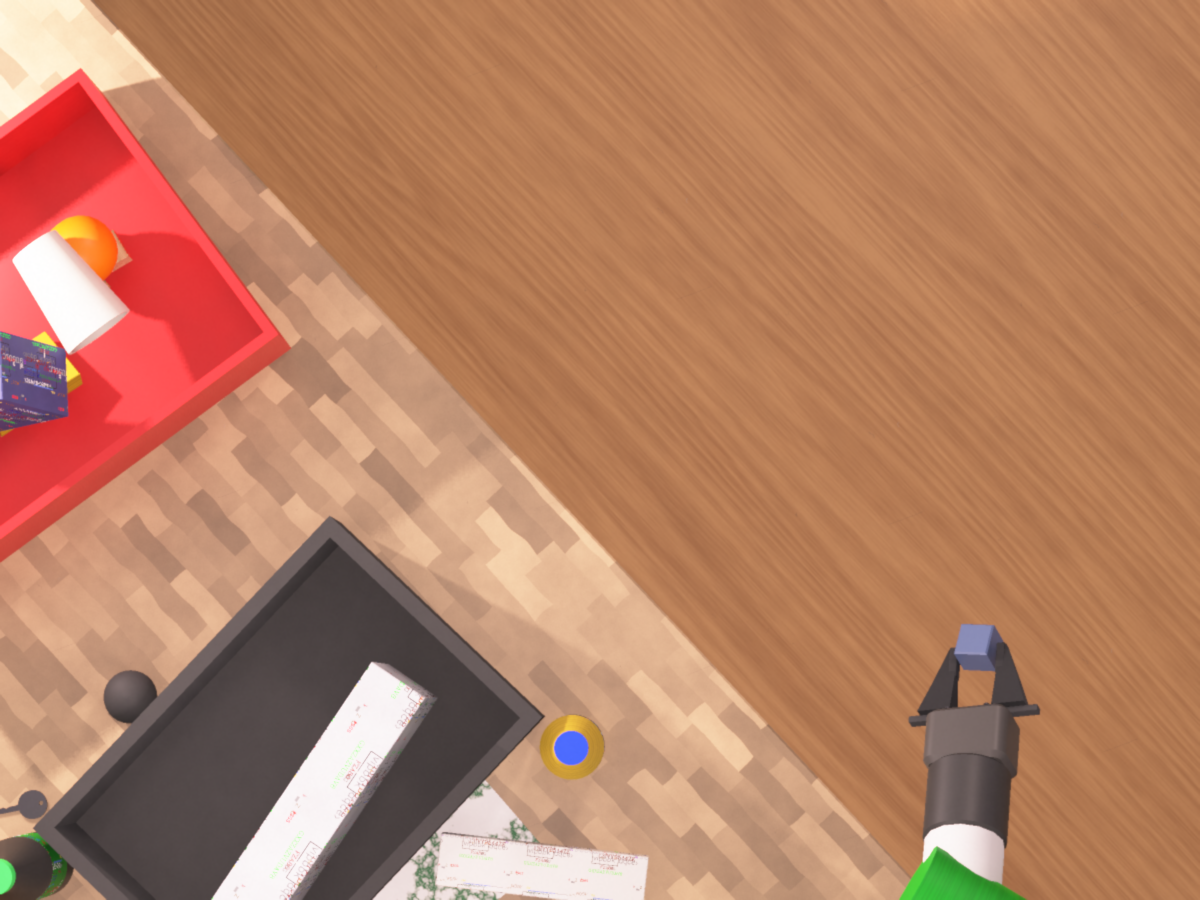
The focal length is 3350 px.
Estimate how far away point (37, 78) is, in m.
3.123
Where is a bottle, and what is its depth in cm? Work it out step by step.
Location: (572, 747)
Opposite edges: (549, 770), (594, 724)
Size in pixels = √((594 - 549)² + (770 - 724)²) = 64 px
Real size ≈ 5.8 cm
Distance from the camera = focal length · real size / size in pixels = 3350 · 5.8 / 64 = 303.6 cm
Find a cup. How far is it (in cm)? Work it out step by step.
Location: (68, 291)
Opposite edges: (32, 242), (101, 334)
Size in pixels = √((101 - 32)² + (334 - 242)²) = 115 px
Real size ≈ 10.3 cm
Distance from the camera = focal length · real size / size in pixels = 3350 · 10.3 / 115 = 300.0 cm
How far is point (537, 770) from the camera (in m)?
3.073
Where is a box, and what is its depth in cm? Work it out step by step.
Location: (539, 869)
Opposite edges: (438, 858), (645, 882)
Size in pixels = √((645 - 438)² + (882 - 858)²) = 208 px
Real size ≈ 18.9 cm
Distance from the camera = focal length · real size / size in pixels = 3350 · 18.9 / 208 = 304.4 cm
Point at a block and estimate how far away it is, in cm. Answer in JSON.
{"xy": [977, 647], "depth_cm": 282.6}
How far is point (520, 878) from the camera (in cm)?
302.8
